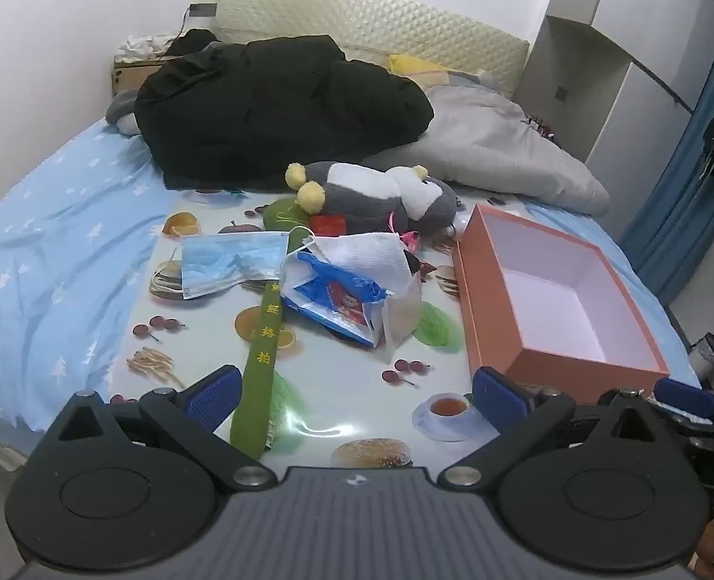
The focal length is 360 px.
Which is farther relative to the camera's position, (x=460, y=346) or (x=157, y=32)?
(x=157, y=32)

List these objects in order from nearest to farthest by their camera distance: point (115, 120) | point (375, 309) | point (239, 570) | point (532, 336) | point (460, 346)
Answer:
point (239, 570)
point (375, 309)
point (460, 346)
point (532, 336)
point (115, 120)

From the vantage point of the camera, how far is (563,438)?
0.263 ft

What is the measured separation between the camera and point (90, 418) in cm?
7.3

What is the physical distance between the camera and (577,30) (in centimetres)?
135.5

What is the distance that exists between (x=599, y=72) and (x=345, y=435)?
233.1 centimetres

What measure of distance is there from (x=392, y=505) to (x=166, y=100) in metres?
0.75

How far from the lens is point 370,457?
357 mm

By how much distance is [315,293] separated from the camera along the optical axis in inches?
18.18

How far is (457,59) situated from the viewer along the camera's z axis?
1.67 m

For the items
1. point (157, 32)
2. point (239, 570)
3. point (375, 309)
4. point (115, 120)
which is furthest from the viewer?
point (157, 32)

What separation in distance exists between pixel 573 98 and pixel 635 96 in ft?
1.51

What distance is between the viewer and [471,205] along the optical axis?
843 millimetres

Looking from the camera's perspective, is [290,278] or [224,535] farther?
[290,278]

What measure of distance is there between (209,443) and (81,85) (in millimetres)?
1855

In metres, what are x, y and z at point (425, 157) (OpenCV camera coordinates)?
(0.158, -0.304, 0.777)

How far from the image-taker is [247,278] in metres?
0.49

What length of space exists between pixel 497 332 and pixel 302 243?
304mm

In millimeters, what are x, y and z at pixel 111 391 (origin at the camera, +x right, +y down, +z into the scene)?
(-278, 116, 325)

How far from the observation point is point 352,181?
579 millimetres

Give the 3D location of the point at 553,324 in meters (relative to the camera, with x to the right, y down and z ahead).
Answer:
(0.360, 0.063, 0.586)

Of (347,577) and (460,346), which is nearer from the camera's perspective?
(347,577)

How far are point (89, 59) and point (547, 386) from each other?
78.65 inches
